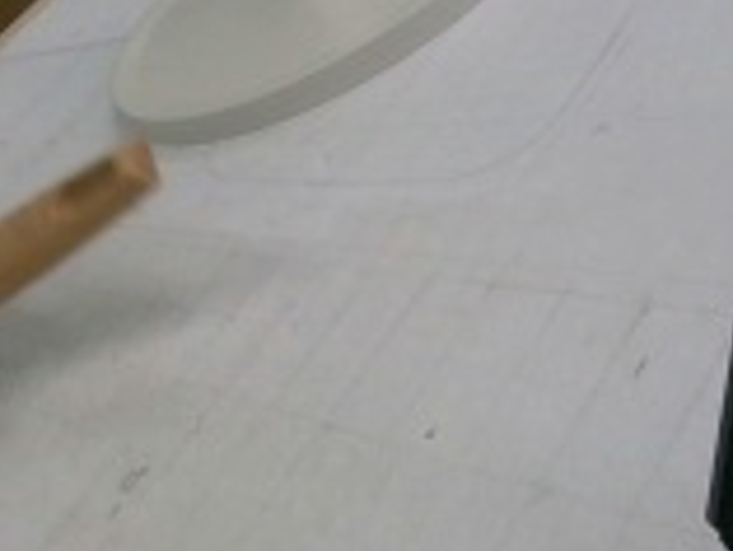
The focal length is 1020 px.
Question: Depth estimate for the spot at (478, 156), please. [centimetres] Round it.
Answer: ~29 centimetres

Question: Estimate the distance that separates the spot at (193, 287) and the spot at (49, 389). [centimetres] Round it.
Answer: ~6 centimetres

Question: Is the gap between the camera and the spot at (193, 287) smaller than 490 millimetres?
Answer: Yes

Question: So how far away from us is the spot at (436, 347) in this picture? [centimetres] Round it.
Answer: ~24 centimetres

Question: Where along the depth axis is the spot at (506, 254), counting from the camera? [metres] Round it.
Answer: ~0.25 metres

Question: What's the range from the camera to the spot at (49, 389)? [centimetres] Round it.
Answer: ~31 centimetres

